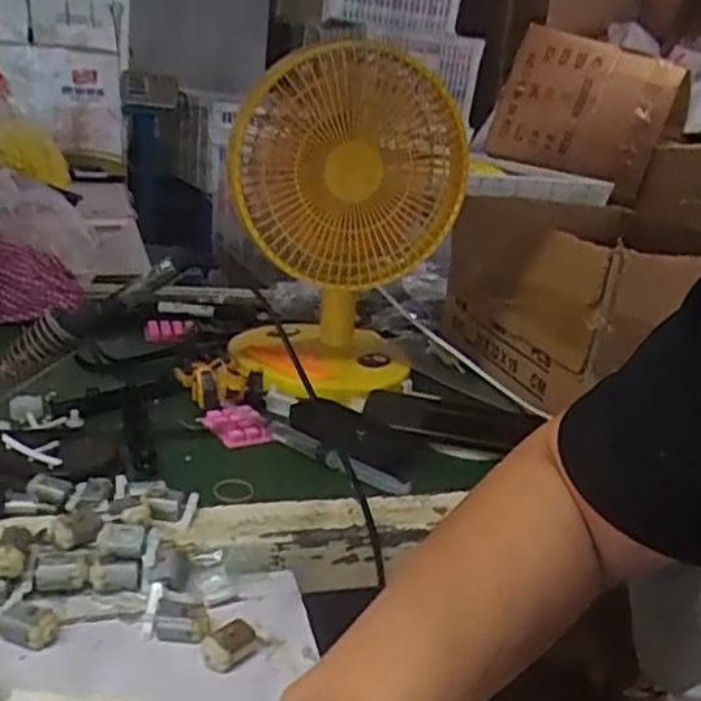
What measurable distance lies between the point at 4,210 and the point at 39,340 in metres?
0.585

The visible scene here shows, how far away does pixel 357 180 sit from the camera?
671 millimetres

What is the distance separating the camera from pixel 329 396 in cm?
69.9

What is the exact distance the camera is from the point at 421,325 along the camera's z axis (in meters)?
0.924

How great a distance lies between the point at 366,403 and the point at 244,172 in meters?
0.237

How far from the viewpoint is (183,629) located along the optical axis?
411mm

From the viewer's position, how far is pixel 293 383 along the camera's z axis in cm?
71.3

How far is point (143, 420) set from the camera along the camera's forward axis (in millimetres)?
644

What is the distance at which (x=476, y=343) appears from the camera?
0.845m

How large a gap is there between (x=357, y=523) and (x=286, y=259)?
266 millimetres

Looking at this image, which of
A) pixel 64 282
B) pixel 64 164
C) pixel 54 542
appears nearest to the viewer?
pixel 54 542

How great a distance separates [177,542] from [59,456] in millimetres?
136

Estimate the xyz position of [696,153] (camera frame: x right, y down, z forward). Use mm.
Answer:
(785, -448, 1706)

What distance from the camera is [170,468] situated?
590mm

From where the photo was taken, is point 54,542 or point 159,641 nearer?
point 159,641

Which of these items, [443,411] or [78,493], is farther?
[443,411]

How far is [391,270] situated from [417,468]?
0.646 ft

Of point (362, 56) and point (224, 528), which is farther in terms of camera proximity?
point (362, 56)

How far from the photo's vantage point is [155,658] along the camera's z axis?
1.321ft

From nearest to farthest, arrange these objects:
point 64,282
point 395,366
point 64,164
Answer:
point 395,366
point 64,282
point 64,164

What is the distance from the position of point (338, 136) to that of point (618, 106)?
1210 mm

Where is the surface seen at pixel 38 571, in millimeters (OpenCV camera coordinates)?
(-180, 127, 433)

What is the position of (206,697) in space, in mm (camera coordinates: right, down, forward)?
(-73, 176, 380)
